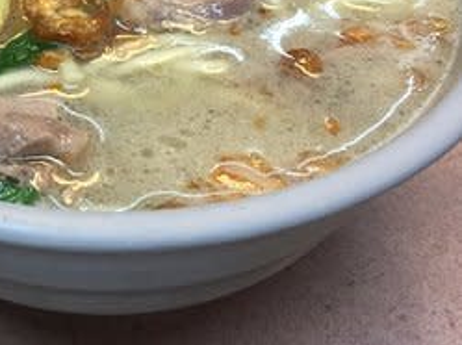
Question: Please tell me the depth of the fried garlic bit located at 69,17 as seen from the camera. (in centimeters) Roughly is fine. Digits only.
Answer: 33

